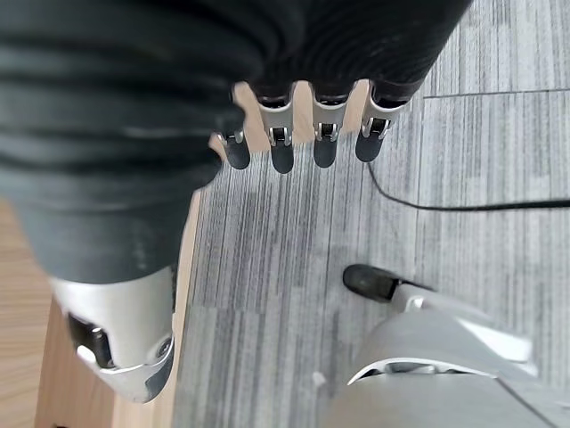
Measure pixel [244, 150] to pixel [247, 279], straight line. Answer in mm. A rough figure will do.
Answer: around 534mm
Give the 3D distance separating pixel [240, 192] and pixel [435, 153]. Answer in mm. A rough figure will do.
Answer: around 445mm
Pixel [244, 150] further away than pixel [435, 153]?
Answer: no
